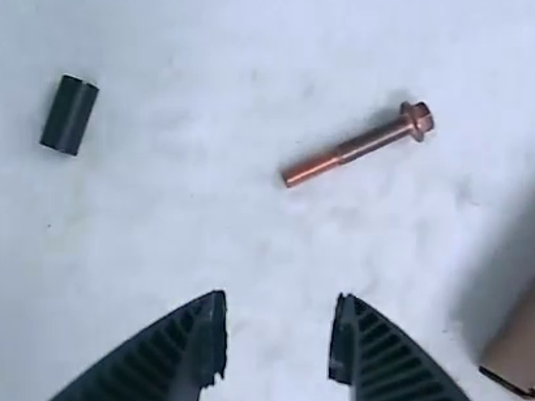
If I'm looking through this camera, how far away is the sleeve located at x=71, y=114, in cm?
26.3 centimeters
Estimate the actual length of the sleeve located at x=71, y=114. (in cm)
3.4 centimeters
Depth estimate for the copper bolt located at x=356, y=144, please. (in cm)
26.5 centimeters
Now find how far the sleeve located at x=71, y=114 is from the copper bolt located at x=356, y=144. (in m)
0.128 meters
